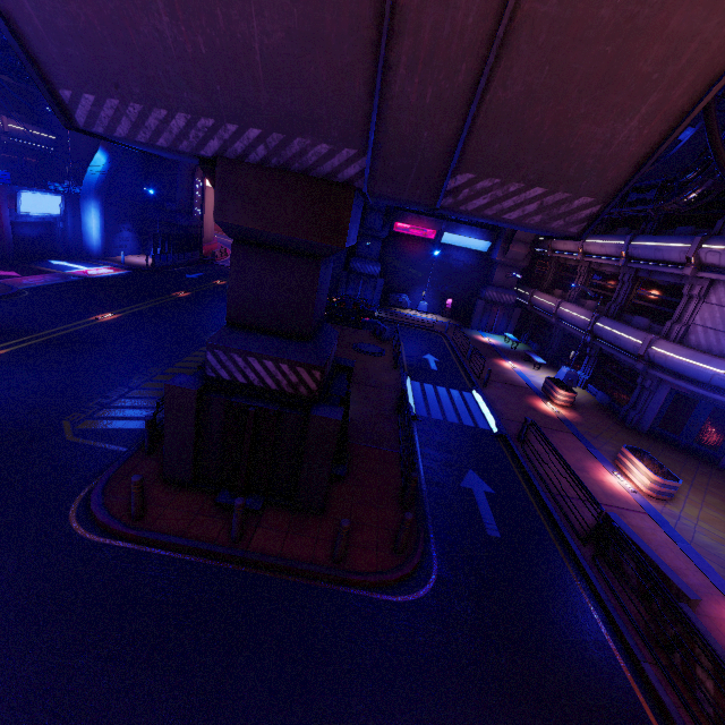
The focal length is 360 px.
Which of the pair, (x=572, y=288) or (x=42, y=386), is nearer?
(x=42, y=386)

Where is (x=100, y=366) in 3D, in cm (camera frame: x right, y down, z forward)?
(-1010, 15, 1396)

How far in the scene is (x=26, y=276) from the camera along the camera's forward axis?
2233 centimetres

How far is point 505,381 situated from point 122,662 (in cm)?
2048

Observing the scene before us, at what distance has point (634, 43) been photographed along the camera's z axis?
441cm

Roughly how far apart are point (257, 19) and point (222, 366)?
20.2 ft

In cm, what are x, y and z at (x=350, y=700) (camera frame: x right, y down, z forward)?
(-19, 537, 576)

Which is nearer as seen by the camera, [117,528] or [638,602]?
[117,528]

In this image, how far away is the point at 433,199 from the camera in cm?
691

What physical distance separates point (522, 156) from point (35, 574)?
1114 centimetres

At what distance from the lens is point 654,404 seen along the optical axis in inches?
704

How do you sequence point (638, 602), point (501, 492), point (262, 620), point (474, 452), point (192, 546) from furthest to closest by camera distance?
point (474, 452) > point (501, 492) > point (638, 602) > point (192, 546) > point (262, 620)

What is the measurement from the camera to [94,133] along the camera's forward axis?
7277 millimetres

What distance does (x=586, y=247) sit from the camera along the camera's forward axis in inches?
973

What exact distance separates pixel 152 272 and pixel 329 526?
2945cm

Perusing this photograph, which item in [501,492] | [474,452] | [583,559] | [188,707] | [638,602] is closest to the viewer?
[188,707]

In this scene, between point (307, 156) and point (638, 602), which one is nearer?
point (307, 156)

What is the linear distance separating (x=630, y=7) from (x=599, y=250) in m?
22.9

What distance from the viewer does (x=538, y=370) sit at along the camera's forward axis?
2516 centimetres

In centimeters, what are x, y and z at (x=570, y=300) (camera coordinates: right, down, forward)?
(1518, -451, 2647)

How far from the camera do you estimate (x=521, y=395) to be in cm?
1981

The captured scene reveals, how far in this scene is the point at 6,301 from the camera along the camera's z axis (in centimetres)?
1802

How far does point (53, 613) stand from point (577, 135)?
1132cm
